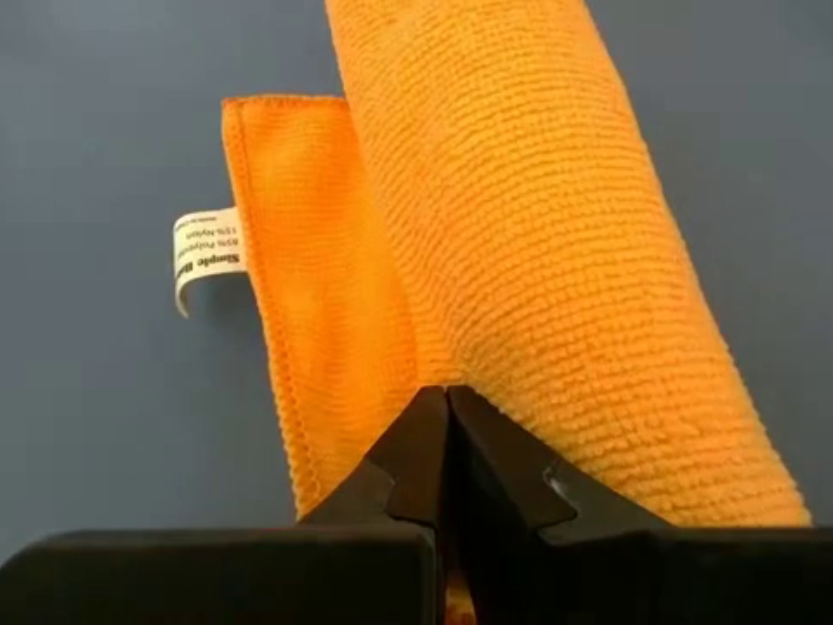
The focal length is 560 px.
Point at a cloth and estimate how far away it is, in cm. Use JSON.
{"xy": [469, 257], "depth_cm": 10.8}
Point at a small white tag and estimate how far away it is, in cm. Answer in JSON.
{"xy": [207, 231], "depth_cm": 13.7}
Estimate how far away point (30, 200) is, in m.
0.160
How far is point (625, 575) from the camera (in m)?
0.040
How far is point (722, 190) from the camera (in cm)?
13.6
